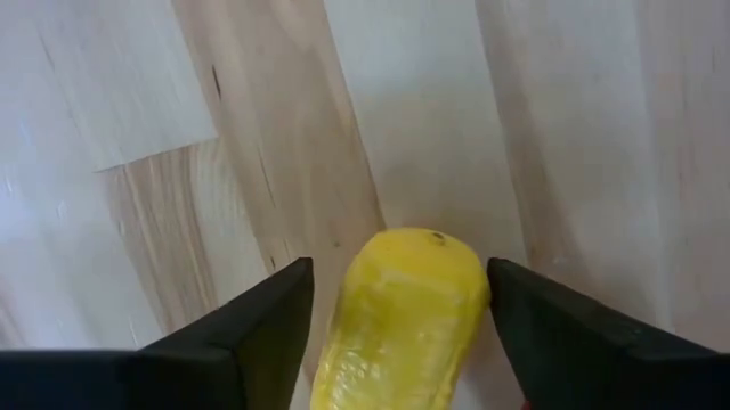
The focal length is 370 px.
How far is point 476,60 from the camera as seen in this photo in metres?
0.113

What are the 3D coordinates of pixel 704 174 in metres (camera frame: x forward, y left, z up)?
(0.122, -0.112, 0.011)

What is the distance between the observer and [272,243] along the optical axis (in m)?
0.124

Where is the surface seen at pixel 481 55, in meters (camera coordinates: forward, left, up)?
(0.113, -0.035, 0.047)

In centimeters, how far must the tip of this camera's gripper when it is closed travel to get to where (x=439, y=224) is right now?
2.4

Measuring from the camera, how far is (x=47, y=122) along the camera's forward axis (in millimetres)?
114

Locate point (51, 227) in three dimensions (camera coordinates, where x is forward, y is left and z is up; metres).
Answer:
(0.122, 0.105, -0.006)

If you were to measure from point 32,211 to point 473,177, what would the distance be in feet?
0.477

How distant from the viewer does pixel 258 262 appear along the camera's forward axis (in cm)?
12.6

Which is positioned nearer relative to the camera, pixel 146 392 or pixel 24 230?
pixel 146 392

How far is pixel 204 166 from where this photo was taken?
11.8cm

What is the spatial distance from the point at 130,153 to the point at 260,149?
42 mm

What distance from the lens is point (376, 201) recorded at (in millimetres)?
122

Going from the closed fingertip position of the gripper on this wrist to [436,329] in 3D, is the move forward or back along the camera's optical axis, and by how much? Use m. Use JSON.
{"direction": "back", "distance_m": 0.018}

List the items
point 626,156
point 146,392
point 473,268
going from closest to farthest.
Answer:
point 146,392
point 473,268
point 626,156

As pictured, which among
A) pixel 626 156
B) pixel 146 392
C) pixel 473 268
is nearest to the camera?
pixel 146 392

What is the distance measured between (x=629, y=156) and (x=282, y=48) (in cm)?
11.6

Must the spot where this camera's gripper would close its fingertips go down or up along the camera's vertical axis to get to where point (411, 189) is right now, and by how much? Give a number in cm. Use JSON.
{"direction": "up", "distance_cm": 2.5}

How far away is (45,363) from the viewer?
3.5cm

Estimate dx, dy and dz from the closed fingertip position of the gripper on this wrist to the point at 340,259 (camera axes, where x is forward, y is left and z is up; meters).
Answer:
(0.016, 0.020, 0.002)

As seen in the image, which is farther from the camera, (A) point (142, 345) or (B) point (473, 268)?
(A) point (142, 345)

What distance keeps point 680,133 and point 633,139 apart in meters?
0.015

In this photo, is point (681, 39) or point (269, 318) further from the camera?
point (681, 39)

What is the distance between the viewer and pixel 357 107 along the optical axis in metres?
0.115

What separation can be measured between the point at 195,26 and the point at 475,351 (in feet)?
0.466

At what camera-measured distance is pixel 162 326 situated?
130 mm

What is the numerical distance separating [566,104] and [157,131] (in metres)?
0.129
